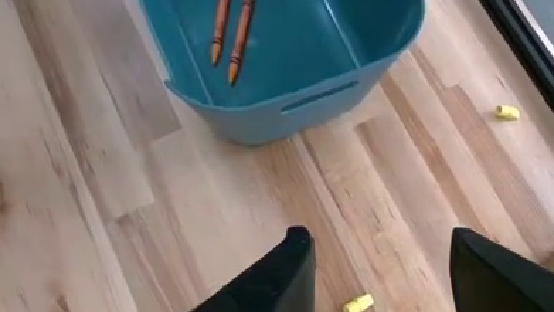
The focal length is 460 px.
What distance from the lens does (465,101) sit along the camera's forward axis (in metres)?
0.417

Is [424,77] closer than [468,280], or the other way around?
[468,280]

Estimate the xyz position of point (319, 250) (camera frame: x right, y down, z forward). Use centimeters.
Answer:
(3.6, 7.8, 37.9)

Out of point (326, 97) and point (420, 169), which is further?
point (420, 169)

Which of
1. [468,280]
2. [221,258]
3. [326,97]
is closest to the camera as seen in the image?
[468,280]

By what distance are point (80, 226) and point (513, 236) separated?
364mm

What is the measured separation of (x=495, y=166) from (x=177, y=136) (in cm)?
28.5

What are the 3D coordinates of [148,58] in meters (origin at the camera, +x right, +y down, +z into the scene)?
(-0.113, -0.087, 0.435)

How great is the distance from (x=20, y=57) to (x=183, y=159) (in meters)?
0.171

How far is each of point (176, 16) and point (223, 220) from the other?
0.196m

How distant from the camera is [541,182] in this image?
1.283 feet

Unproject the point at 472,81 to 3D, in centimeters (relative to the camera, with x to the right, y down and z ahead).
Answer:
(18.9, -7.2, 42.3)

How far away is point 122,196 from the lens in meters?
0.397

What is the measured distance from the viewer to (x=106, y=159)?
40.7 cm

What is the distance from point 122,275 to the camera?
378 millimetres

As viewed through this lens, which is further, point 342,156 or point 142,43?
point 142,43

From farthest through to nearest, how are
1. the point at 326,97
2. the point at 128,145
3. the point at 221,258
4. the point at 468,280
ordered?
1. the point at 128,145
2. the point at 221,258
3. the point at 326,97
4. the point at 468,280

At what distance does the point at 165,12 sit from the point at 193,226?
19.7cm

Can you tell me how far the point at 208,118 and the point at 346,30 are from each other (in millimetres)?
184

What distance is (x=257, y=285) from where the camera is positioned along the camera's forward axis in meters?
0.074

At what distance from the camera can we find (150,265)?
0.379 metres

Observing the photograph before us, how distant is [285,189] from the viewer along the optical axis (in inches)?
15.57

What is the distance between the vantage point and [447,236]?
0.380 meters
